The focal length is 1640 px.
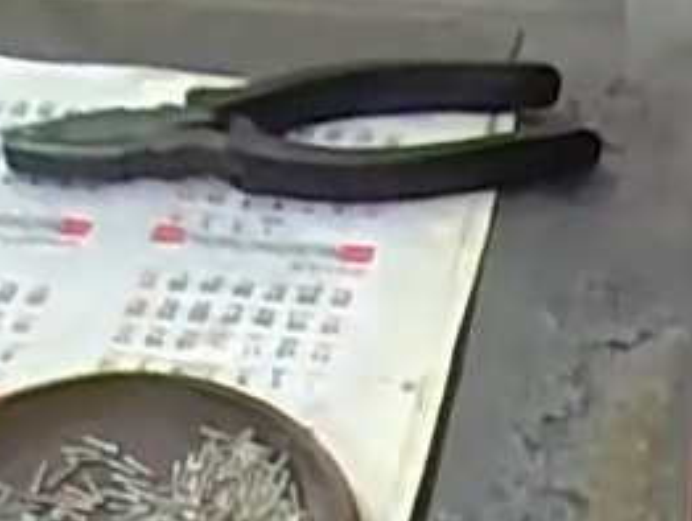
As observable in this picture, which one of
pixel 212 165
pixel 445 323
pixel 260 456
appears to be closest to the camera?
pixel 260 456

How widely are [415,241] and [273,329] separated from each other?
0.051 meters

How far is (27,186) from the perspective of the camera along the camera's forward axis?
48.6cm

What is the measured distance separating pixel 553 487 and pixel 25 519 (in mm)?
123

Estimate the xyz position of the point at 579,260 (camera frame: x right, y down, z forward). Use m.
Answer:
(0.064, 0.000, 0.452)

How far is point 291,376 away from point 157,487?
53 mm

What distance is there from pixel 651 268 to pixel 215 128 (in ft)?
0.433

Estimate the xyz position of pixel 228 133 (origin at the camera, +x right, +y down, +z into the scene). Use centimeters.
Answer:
(-3.4, -3.6, 47.6)

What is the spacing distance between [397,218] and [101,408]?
110 millimetres

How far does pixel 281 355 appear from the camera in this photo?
1.382ft

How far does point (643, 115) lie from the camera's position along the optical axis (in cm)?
49.8

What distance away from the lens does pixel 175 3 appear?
22.19 inches

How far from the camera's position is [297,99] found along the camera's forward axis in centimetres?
49.3

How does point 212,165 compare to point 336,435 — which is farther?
point 212,165

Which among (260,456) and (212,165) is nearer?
(260,456)

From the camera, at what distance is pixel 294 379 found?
0.415m

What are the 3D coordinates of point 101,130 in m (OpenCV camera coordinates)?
(-0.071, -0.038, 0.484)

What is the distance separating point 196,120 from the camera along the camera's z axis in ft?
1.586

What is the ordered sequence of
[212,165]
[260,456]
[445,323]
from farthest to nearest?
[212,165] → [445,323] → [260,456]

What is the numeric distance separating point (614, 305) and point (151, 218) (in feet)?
0.441

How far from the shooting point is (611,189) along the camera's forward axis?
0.477 metres

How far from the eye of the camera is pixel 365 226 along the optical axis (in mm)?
460
